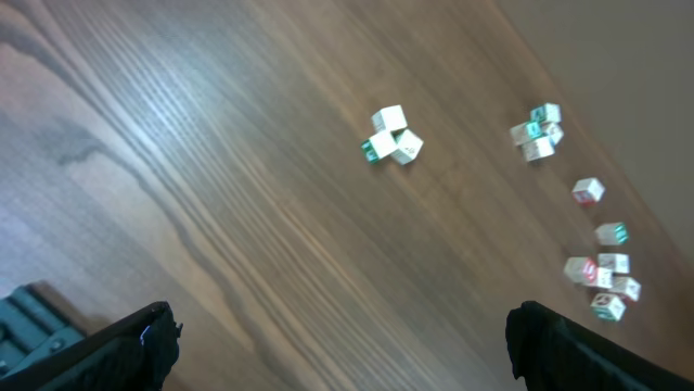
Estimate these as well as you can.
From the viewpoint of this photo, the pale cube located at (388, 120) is 45 centimeters away.
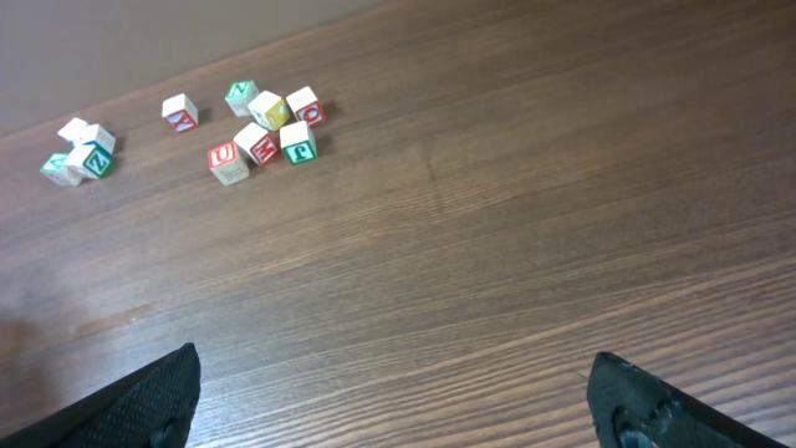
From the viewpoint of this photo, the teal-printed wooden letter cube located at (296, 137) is 42 centimeters away.
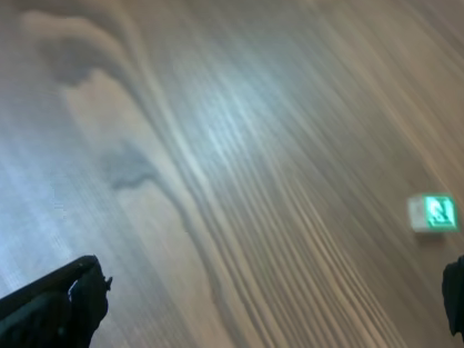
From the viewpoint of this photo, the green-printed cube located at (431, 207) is 33 centimeters away.
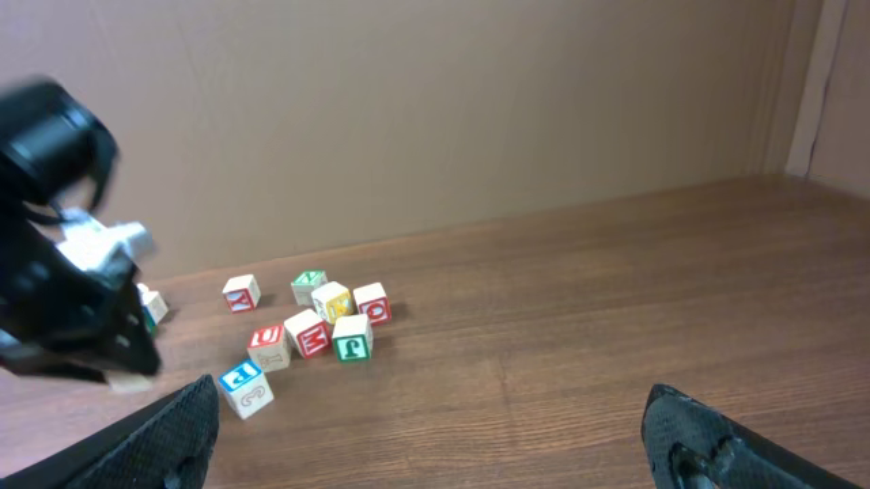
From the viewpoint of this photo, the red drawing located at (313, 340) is 42 centimeters away.
